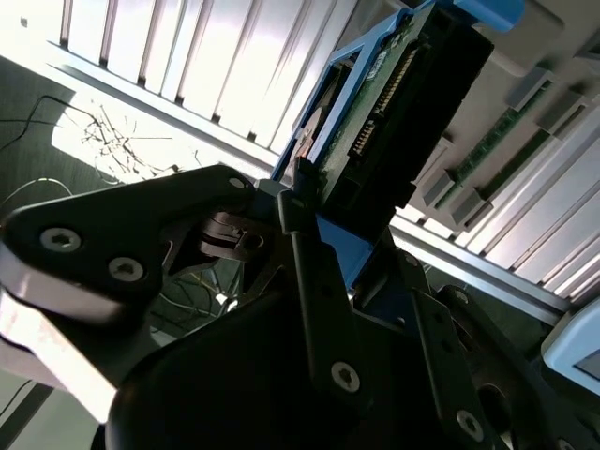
The camera sees the disk seen at (395, 122) at a depth of 0.116 meters.
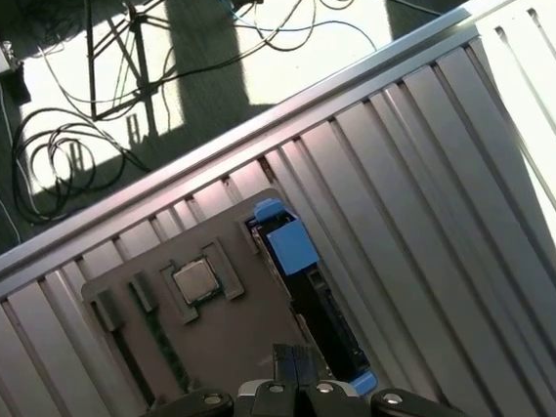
The camera sees the surface at (143, 197) at a depth of 0.370 meters.
